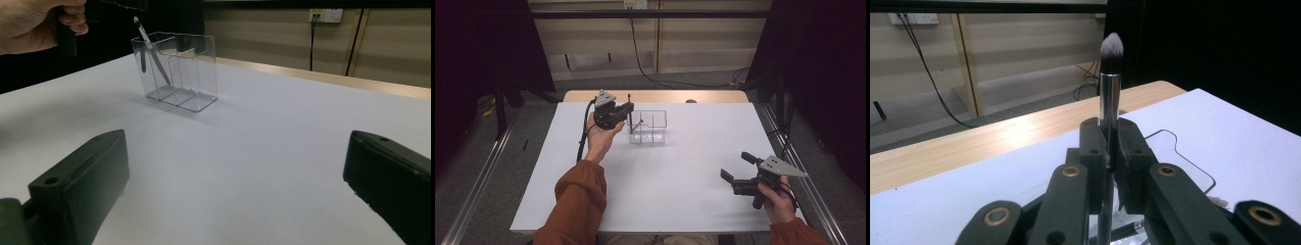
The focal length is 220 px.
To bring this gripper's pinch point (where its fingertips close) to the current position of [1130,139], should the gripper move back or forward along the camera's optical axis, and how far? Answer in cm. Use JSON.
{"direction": "back", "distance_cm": 2.6}

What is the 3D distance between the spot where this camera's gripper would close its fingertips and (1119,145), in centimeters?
2.5

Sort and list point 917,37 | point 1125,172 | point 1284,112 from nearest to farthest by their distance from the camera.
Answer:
point 1125,172
point 1284,112
point 917,37

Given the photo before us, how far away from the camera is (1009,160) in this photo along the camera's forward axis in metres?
0.285

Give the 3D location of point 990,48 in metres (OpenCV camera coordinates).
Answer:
(-0.545, -0.422, 1.254)

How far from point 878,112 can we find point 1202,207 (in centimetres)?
183.0

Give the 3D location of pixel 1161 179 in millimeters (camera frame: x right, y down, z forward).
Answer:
(23, 17, 67)

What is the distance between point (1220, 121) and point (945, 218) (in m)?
0.469

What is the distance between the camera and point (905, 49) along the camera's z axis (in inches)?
39.39

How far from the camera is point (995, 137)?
348mm

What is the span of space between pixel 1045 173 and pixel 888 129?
1.459 meters

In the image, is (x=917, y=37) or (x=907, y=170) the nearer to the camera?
(x=907, y=170)

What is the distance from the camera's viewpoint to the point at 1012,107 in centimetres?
161.6

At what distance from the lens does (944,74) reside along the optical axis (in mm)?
1164

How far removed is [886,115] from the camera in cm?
133.1

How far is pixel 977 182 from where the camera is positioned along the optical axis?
0.821ft

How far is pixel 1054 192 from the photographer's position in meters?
0.061

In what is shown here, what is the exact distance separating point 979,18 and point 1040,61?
454 mm

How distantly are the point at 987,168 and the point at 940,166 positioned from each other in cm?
7.5

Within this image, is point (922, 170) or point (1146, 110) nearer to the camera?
point (922, 170)

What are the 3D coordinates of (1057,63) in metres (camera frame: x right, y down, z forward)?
(-0.207, -0.428, 1.610)

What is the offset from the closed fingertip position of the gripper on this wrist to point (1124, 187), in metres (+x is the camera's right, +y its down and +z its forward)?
(0.005, 0.016, -0.032)

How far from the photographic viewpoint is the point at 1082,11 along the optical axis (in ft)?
3.478

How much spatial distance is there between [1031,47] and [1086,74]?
31.37 inches

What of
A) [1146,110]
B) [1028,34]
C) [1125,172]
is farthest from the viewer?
[1028,34]

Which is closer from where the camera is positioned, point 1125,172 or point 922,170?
point 1125,172

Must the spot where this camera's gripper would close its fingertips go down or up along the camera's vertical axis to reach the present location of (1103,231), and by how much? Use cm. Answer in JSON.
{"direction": "down", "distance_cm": 4.6}
